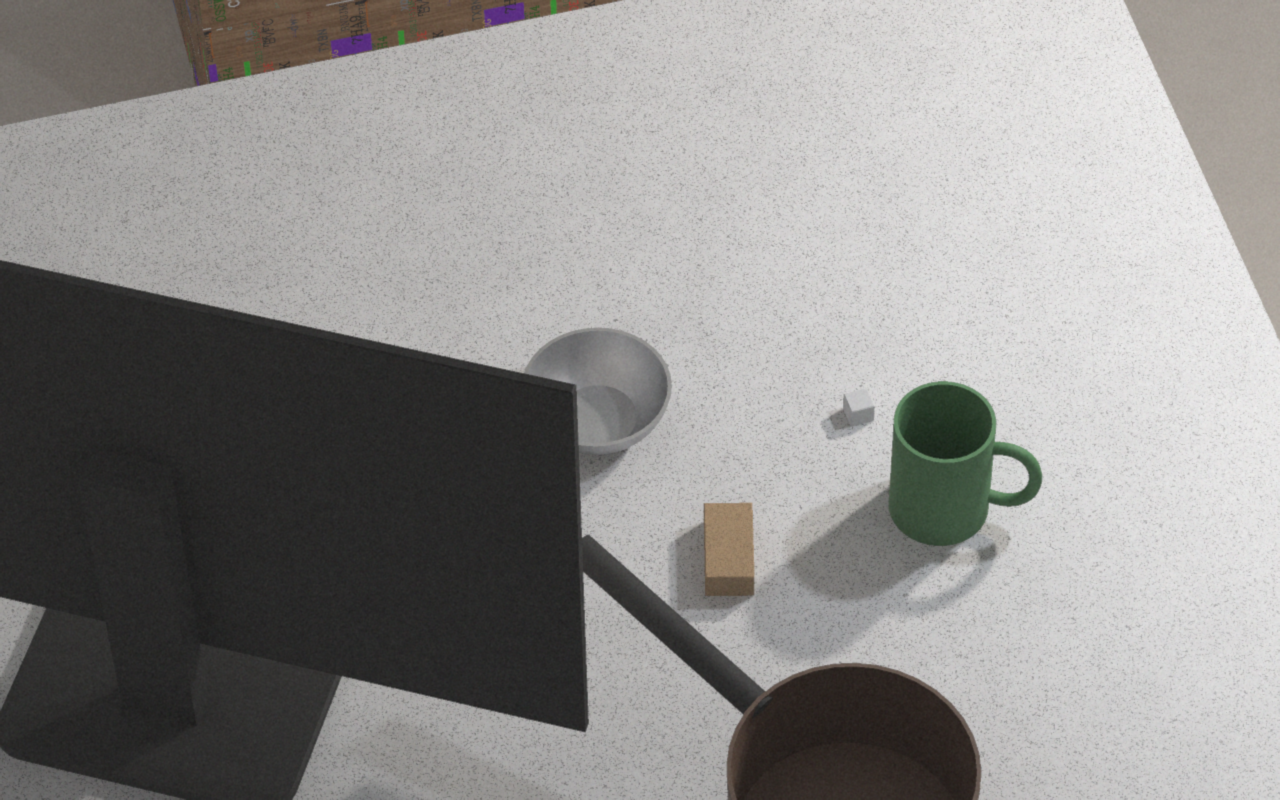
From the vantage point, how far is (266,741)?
2.925m

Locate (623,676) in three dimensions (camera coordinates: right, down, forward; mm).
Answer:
(-12, 195, 2968)

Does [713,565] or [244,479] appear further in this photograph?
[713,565]

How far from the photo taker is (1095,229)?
3213 millimetres

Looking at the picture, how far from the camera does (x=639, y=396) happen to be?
3.108m

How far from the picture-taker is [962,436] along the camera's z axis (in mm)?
3038

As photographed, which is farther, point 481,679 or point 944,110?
point 944,110

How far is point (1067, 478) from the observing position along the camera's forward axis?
3069 mm

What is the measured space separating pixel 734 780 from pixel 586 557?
18.3 centimetres

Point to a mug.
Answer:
(949, 464)

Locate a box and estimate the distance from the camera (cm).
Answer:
(729, 549), 300.5 cm

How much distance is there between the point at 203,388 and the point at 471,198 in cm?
61.7

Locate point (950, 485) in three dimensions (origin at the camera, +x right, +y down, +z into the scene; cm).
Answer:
(21.9, 6.0, 297.6)

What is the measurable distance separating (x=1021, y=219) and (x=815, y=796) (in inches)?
21.57

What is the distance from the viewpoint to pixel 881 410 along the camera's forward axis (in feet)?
10.201

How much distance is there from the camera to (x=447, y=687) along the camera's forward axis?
112.39 inches

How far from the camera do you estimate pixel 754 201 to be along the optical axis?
3.234m

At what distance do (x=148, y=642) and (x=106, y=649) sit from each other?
118 millimetres
